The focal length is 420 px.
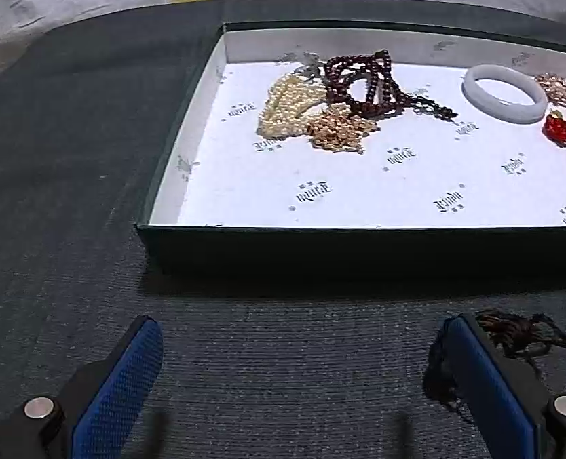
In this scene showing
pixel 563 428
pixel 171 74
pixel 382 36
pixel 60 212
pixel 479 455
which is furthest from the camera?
pixel 171 74

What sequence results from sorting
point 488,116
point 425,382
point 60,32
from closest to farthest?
point 425,382 < point 488,116 < point 60,32

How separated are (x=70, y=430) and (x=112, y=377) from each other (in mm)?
19

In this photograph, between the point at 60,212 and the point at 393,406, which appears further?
the point at 60,212

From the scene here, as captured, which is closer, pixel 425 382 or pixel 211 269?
pixel 425 382

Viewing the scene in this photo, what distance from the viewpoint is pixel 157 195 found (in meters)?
0.185

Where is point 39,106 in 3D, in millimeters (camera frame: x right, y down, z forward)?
(-211, -103, 305)

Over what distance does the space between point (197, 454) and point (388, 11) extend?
0.464 meters

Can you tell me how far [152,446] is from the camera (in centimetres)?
13.9

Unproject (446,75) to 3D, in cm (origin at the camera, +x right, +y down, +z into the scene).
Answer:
(13.0, -12.2, 29.9)

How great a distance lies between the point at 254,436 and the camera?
14.2cm

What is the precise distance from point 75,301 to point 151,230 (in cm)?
6.1

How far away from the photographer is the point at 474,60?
30.1 cm

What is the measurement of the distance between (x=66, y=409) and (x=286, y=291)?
11.9 centimetres

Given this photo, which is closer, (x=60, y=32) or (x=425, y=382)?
(x=425, y=382)

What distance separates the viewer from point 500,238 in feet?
0.508

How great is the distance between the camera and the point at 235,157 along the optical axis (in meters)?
0.241

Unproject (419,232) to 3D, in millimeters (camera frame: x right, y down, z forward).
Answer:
(52, 1, 154)

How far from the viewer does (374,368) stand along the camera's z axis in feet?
0.515

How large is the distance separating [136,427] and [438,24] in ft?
1.511

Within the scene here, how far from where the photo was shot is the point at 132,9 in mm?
483

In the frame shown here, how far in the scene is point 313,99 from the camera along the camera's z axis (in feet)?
0.883

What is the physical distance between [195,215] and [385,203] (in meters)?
0.098
